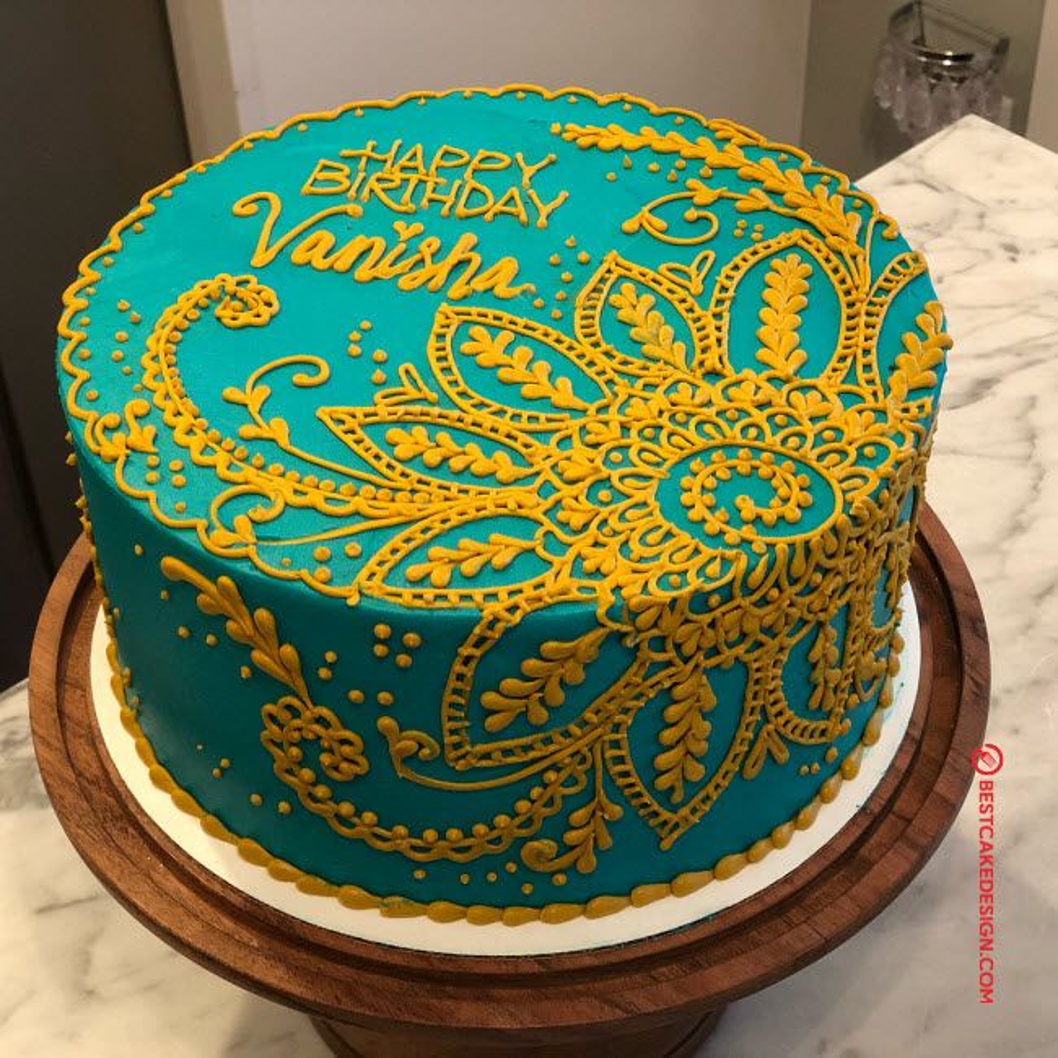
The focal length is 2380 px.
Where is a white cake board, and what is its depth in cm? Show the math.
Location: (502, 936)
Edges: (189, 852), (866, 800)
Size in pixels = sqrt((866 - 189)^2 + (852 - 800)^2) = 679 px
Actual size ≈ 20.0 cm
Distance from the camera = focal length * actual size / size in pixels = 2380 * 20.0 / 679 = 70.1 cm
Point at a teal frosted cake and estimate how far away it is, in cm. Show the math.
Location: (502, 497)
Edges: (85, 523), (925, 458)
Size in pixels = sqrt((925 - 85)^2 + (523 - 458)^2) = 843 px
Actual size ≈ 24.1 cm
Distance from the camera = focal length * actual size / size in pixels = 2380 * 24.1 / 843 = 68.0 cm
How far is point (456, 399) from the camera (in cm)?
68.6
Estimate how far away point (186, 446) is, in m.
0.673
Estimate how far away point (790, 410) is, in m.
0.681
